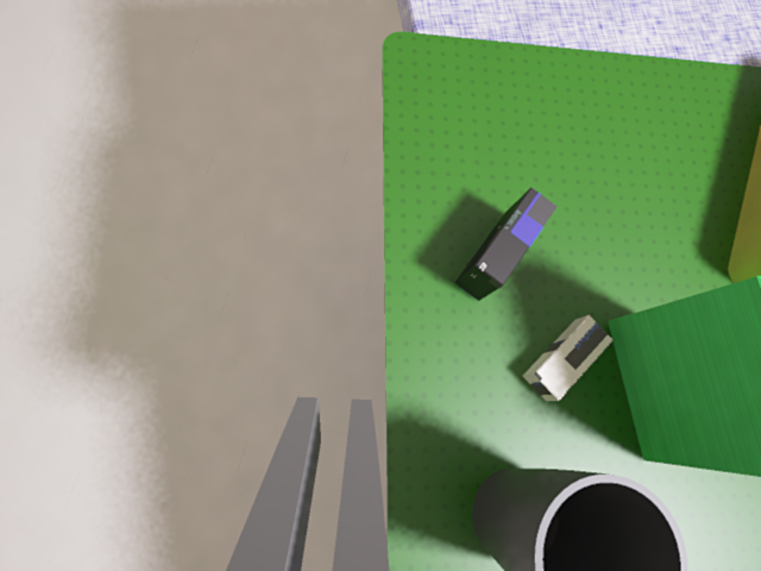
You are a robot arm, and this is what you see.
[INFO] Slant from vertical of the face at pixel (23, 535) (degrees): 90 degrees
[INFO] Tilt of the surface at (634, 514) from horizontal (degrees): 87 degrees
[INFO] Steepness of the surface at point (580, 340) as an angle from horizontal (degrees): 0 degrees
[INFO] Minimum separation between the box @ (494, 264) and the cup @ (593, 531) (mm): 105 millimetres
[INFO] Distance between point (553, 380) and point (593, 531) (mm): 87 millimetres
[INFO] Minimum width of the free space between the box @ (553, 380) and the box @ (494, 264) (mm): 56 millimetres
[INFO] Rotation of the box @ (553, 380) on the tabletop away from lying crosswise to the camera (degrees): 43 degrees
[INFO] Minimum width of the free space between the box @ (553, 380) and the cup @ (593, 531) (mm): 45 millimetres
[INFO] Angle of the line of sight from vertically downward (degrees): 16 degrees
